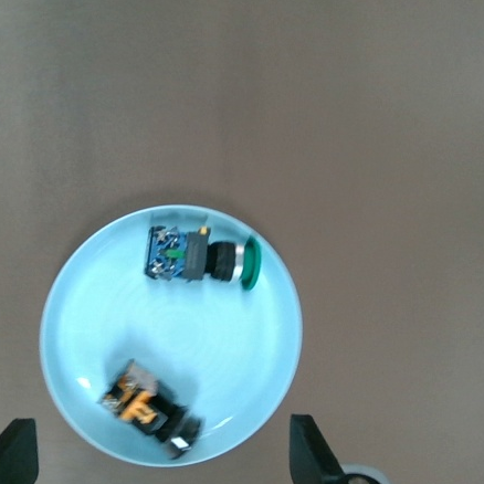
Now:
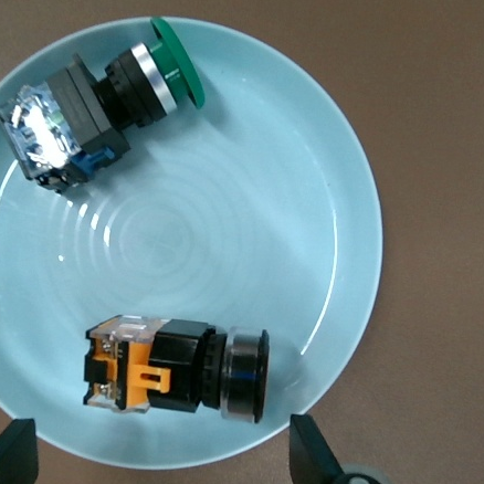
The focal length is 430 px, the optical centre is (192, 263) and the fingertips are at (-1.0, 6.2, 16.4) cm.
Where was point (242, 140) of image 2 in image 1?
[248, 313]
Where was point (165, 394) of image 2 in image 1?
[144, 423]
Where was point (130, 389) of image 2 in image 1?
[127, 411]
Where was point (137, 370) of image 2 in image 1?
[137, 404]
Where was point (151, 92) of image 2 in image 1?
[232, 269]
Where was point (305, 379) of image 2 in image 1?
[201, 447]
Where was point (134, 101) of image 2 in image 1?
[222, 267]
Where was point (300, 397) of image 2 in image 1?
[192, 454]
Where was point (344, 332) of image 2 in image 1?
[235, 434]
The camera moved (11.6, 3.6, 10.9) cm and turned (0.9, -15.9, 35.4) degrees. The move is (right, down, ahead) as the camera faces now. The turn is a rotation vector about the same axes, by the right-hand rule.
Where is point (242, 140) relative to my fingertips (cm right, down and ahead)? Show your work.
In image 1: (248, 313)
Lens distortion: small
Corrected for the turn = (248, 313) rotated by (-0.9, 15.9, -35.4) degrees = (393, 241)
Parallax in x = 393 − 242 = 151 px
Pixels from centre = 393 − 192 = 201 px
Depth = (focal length × move right − pixels from centre × move ahead) ÷ parallax = (430 × 11.6 − 201 × 10.9) ÷ 151 = (4988 − 2190.9) ÷ 151 = 2797.1 ÷ 151 = 18.5 cm
Right of the camera = (x − centre x) × depth ÷ focal length = (242 − 192) × 18.5 ÷ 430 = 2.2 cm
Down from the camera = (y − centre y) × depth ÷ focal length = (140 − 263) × 18.5 ÷ 430 = -5.3 cm
Offset = (right, down, depth) − fingertips = (2.2, -5.3, 18.5) − (-1.0, 6.2, 16.4) = (3.2, -11.5, 2.1) cm
Would the fingertips close on that exact spot? no
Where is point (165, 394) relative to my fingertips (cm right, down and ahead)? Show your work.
In image 1: (144, 423)
Lens distortion: small
Corrected for the turn = (144, 423) rotated by (-0.9, 15.9, -35.4) degrees = (366, 398)
Parallax in x = 366 − 165 = 201 px
Pixels from centre = 366 − 192 = 174 px
Depth = (focal length × move right − pixels from centre × move ahead) ÷ parallax = (430 × 11.6 − 174 × 10.9) ÷ 201 = (4988 − 1896.6) ÷ 201 = 3091.4 ÷ 201 = 15.4 cm
Right of the camera = (x − centre x) × depth ÷ focal length = (165 − 192) × 15.4 ÷ 430 = -1.0 cm
Down from the camera = (y − centre y) × depth ÷ focal length = (394 − 263) × 15.4 ÷ 430 = 4.7 cm
Offset = (right, down, depth) − fingertips = (-1.0, 4.7, 15.4) − (-1.0, 6.2, 16.4) = (0.0, -1.5, -1.0) cm
Would the fingertips close on that exact spot? maybe
